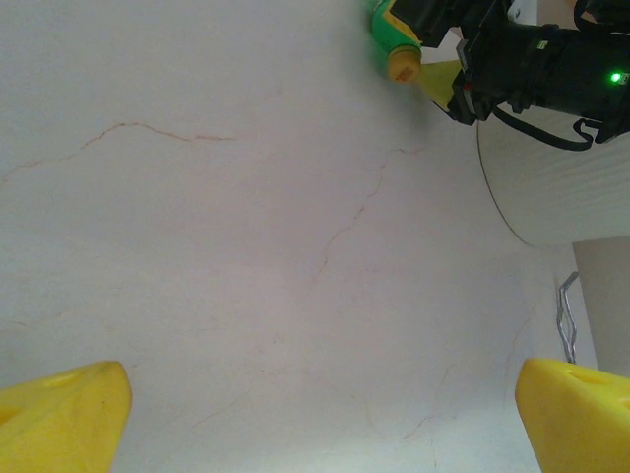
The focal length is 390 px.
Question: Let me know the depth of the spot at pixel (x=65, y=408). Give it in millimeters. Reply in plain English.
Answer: The distance from the camera to the spot at pixel (x=65, y=408) is 73mm.

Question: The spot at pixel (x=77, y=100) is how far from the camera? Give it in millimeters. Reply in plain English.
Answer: From the viewpoint of this photo, the spot at pixel (x=77, y=100) is 200mm away.

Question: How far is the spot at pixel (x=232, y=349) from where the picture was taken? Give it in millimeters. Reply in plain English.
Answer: The camera is separated from the spot at pixel (x=232, y=349) by 223mm.

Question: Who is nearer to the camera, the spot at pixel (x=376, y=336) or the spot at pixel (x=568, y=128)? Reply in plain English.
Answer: Between the spot at pixel (x=568, y=128) and the spot at pixel (x=376, y=336), the nearer to the camera turns out to be the spot at pixel (x=376, y=336).

